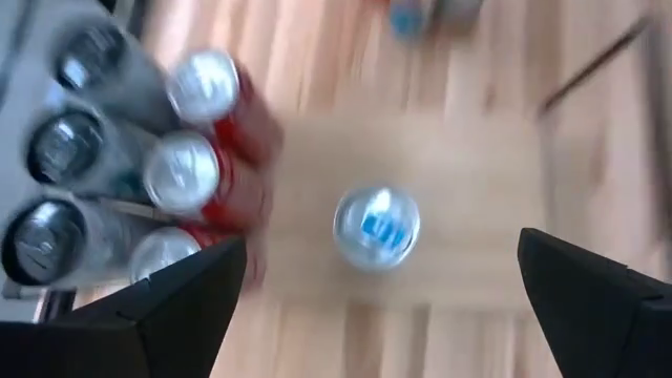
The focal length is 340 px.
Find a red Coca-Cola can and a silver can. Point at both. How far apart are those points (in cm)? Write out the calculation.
Red Coca-Cola can: pixel (204, 185), depth ≈ 23.3 cm
Silver can: pixel (108, 72), depth ≈ 22.2 cm
Offset in the image plane ≈ 9.5 cm
Depth offset = 23.3 − 22.2 = 1.1 cm
Total distance = √(offset in the image plane² + depth offset²) = √(9.5² + 1.1²) = 9.6 cm
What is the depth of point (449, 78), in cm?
41.2
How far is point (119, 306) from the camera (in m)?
0.062
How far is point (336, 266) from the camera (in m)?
0.336
